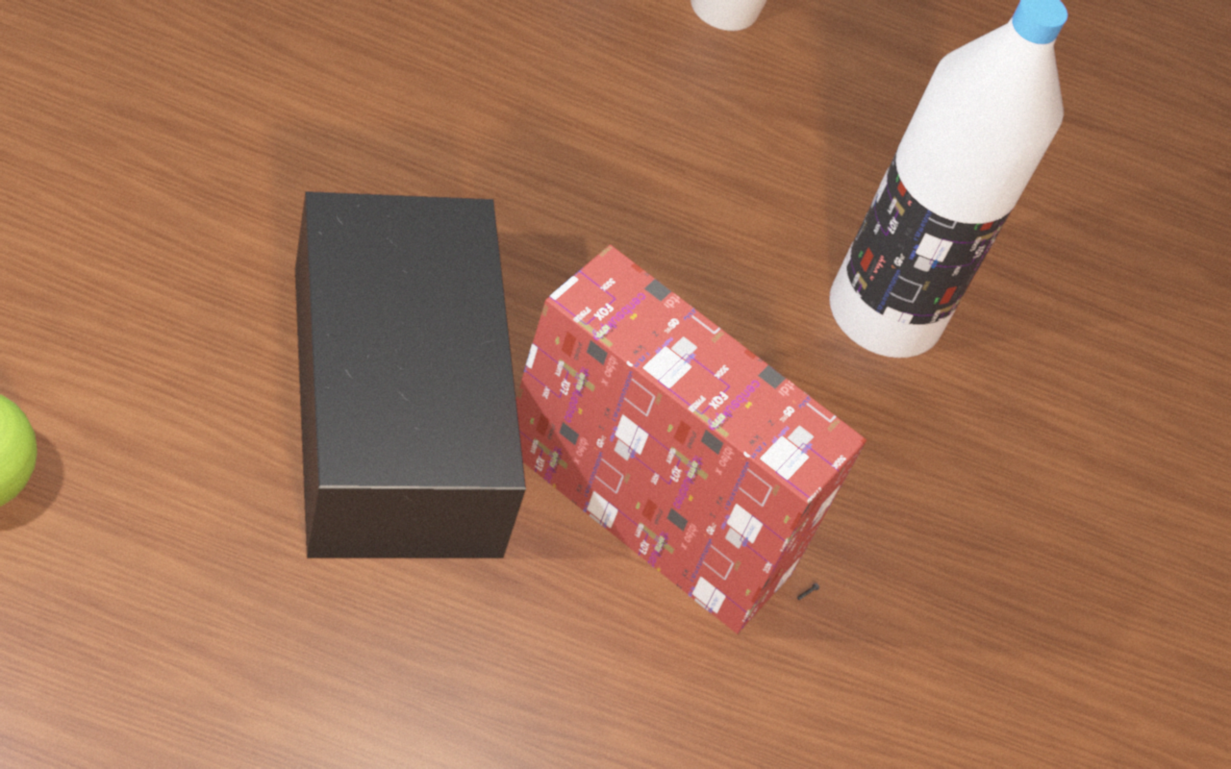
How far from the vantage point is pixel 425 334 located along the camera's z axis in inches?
51.63

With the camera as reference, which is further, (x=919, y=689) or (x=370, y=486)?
(x=919, y=689)

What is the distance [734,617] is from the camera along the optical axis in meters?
1.32

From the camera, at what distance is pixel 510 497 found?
1.27 metres

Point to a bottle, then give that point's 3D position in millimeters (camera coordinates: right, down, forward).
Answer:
[952, 185], at (221, -131, 1347)

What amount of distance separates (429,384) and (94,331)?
24.3 cm

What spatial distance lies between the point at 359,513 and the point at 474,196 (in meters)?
0.33

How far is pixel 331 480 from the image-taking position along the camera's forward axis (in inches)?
48.61

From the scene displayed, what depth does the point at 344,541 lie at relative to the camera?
128.7 cm

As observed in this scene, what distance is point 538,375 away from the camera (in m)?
1.30

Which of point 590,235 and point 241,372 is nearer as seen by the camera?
point 241,372

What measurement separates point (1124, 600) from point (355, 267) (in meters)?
0.57

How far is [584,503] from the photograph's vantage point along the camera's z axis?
4.448 ft

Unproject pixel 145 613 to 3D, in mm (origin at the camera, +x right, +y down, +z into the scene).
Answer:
(-287, 140, 1254)

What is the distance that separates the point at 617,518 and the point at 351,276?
0.23m

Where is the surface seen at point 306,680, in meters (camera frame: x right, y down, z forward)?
(-0.188, 0.180, 1.251)

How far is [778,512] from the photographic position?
1.23 metres

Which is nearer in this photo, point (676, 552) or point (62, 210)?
point (676, 552)
